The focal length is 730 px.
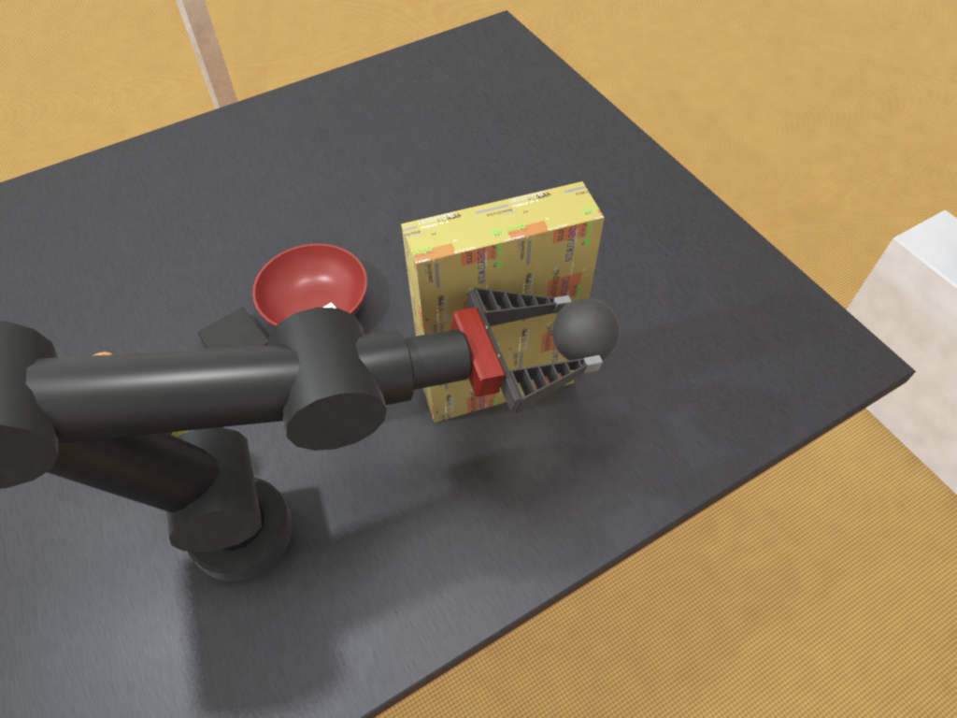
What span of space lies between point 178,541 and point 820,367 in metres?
0.794

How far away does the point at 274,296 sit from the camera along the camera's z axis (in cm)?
100.3

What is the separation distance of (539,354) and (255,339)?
0.376 metres

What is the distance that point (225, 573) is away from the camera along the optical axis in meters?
0.771

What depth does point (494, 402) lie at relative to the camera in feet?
3.002

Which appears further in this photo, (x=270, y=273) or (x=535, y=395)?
(x=270, y=273)

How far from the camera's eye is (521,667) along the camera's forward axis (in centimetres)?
158.1

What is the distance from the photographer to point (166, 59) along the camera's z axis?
2.871 m

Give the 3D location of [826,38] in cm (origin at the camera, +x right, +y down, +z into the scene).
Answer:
(139.8, -128.5, 291.9)

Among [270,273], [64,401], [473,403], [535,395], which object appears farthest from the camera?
[270,273]

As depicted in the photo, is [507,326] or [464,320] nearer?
[464,320]

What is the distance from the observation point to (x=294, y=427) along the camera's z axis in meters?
0.597

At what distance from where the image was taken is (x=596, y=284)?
1034 millimetres

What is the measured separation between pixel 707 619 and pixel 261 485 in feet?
3.928

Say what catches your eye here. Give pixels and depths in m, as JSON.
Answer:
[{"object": "ball", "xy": [586, 329], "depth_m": 0.690}]

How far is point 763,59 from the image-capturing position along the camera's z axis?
284.3 centimetres

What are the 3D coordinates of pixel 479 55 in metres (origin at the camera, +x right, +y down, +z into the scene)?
(0.003, -0.564, 1.352)

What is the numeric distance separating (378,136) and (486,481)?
65.4 centimetres
